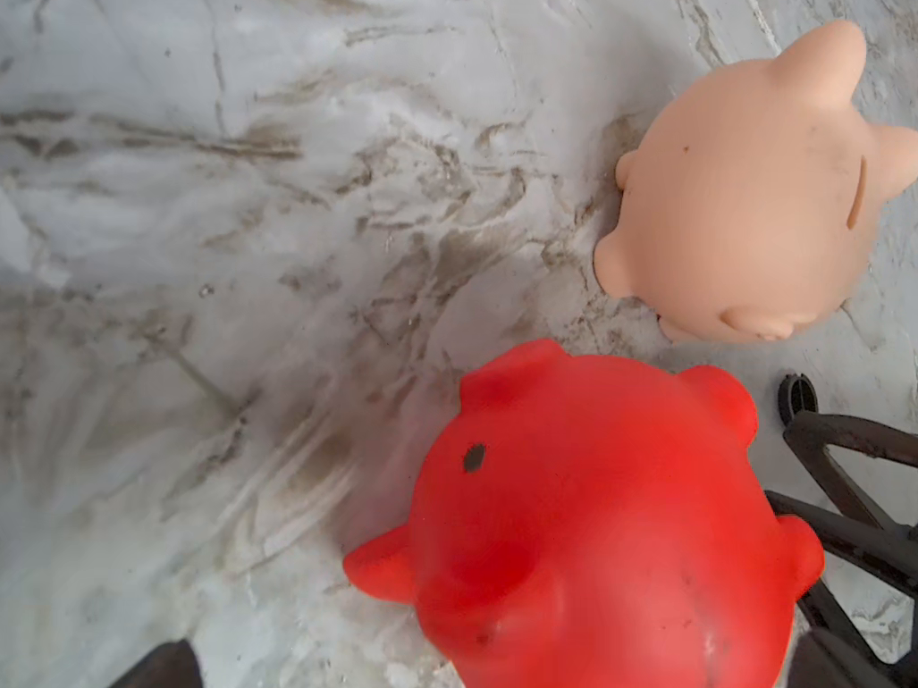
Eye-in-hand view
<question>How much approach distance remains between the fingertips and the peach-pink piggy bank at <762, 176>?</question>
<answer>~15.9 cm</answer>
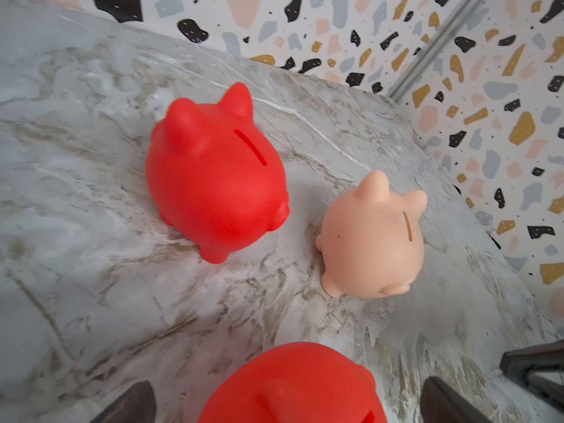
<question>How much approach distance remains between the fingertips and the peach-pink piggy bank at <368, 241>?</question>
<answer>~16.4 cm</answer>
